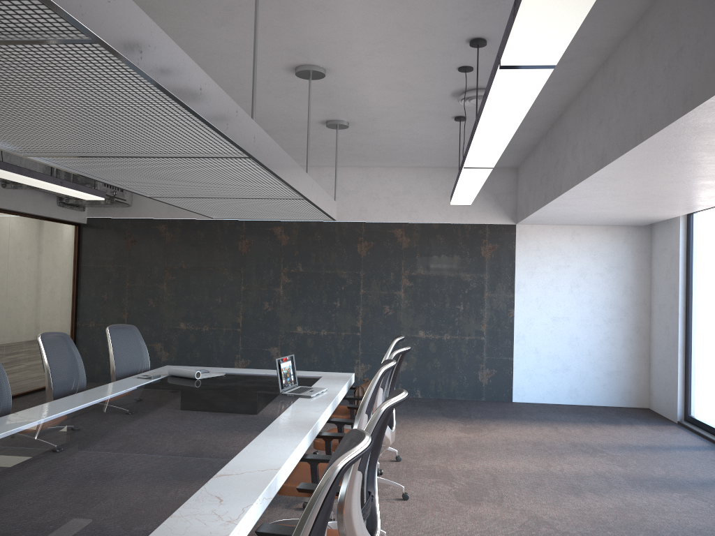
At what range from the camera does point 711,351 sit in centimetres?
703

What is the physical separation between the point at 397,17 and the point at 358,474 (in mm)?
2908

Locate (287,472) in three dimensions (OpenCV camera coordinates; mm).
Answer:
(-341, 992, 3008)

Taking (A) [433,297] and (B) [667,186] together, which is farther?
(A) [433,297]

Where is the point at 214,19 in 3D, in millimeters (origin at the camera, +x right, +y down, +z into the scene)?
(-952, -1652, 4110)

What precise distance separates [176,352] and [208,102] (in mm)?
7314

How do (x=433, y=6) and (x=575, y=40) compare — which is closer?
(x=433, y=6)

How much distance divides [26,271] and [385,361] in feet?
21.2

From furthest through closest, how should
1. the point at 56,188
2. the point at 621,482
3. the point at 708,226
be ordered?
the point at 708,226 → the point at 56,188 → the point at 621,482

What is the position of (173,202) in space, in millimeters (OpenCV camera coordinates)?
(-1674, -594, 5633)

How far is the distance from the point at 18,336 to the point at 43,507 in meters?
6.75

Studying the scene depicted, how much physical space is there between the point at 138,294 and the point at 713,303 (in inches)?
306

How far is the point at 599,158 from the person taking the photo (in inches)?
187

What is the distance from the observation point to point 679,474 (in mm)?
5504

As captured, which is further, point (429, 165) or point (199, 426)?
point (429, 165)

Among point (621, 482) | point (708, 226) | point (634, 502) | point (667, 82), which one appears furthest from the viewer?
point (708, 226)

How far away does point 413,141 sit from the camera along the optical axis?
743 centimetres

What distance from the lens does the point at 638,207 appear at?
678 centimetres

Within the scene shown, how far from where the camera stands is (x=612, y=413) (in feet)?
26.9

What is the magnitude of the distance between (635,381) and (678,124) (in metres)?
6.16

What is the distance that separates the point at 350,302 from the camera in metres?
9.11

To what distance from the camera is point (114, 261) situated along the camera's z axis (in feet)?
31.2

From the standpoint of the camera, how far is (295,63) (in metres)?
4.90
